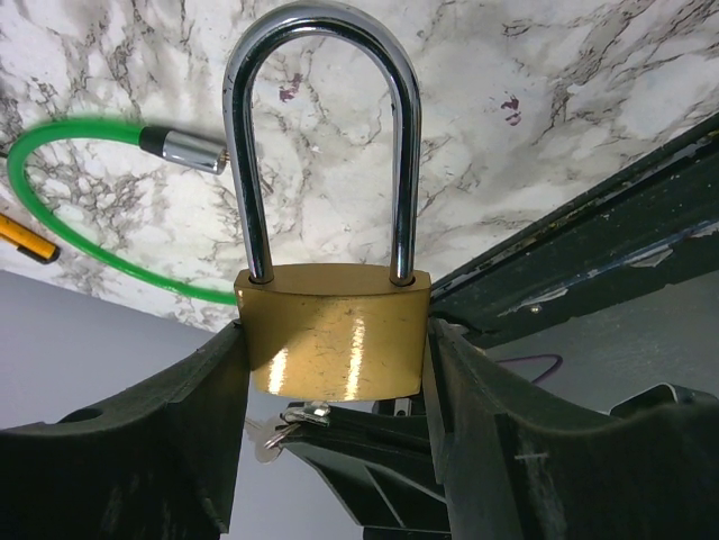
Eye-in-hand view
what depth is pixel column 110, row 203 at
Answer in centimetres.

41.2 cm

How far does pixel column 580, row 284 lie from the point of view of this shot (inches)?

16.1 in

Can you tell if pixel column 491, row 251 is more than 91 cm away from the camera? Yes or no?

no

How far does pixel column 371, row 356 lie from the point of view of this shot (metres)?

0.134 m

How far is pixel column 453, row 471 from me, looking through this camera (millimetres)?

119 mm

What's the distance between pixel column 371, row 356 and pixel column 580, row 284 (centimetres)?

34.1 cm

